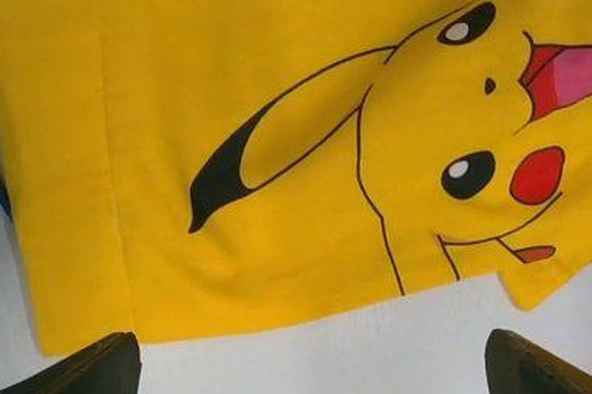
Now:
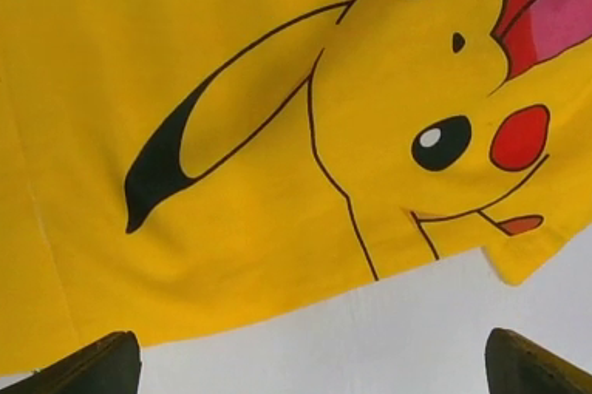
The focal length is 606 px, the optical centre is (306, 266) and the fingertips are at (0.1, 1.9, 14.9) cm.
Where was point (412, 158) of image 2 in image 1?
[441, 186]
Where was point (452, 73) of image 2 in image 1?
[482, 112]
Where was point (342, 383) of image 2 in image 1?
[365, 391]
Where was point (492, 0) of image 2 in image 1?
[521, 52]
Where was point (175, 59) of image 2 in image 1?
[245, 84]
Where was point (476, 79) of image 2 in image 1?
[503, 119]
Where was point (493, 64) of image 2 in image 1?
[519, 106]
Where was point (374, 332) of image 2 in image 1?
[397, 344]
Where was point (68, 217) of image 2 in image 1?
[140, 214]
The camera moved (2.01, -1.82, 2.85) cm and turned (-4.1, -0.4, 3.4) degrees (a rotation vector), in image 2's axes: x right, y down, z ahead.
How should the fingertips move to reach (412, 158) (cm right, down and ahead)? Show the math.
Match in image 1: (441, 186)
Lens distortion: small
Corrected for the turn = (441, 186) rotated by (4.1, 0.4, -3.4) degrees = (441, 133)
Shift in x = 441 − 412 = 29 px
Pixels from centre = 441 − 306 = 135 px
Depth = (focal length × move right − pixels from centre × move ahead) ÷ shift = (606 × 2.01 − 135 × 2.85) ÷ 29 = (1218.06 − 384.75) ÷ 29 = 833.31 ÷ 29 = 28.7 cm
Right of the camera = (x − centre x) × depth ÷ focal length = (412 − 306) × 28.7 ÷ 606 = 5.0 cm
Down from the camera = (y − centre y) × depth ÷ focal length = (158 − 266) × 28.7 ÷ 606 = -5.1 cm
From the fingertips = (right, down, depth) − fingertips = (5.0, -5.1, 28.7) − (0.1, 1.9, 14.9) = (4.9, -7.0, 13.8) cm
Between the fingers? no
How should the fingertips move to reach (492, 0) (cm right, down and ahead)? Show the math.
Match in image 1: (521, 52)
Lens distortion: small
Corrected for the turn = (521, 52) rotated by (4.1, 0.4, -3.4) degrees = (517, -12)
Shift in x = 517 − 492 = 25 px
Pixels from centre = 517 − 306 = 211 px
Depth = (focal length × move right − pixels from centre × move ahead) ÷ shift = (606 × 2.01 − 211 × 2.85) ÷ 25 = (1218.06 − 601.35) ÷ 25 = 616.71 ÷ 25 = 24.7 cm
Right of the camera = (x − centre x) × depth ÷ focal length = (492 − 306) × 24.7 ÷ 606 = 7.6 cm
Down from the camera = (y − centre y) × depth ÷ focal length = (0 − 266) × 24.7 ÷ 606 = -10.8 cm
From the fingertips = (right, down, depth) − fingertips = (7.6, -10.8, 24.7) − (0.1, 1.9, 14.9) = (7.5, -12.7, 9.8) cm
Between the fingers? no
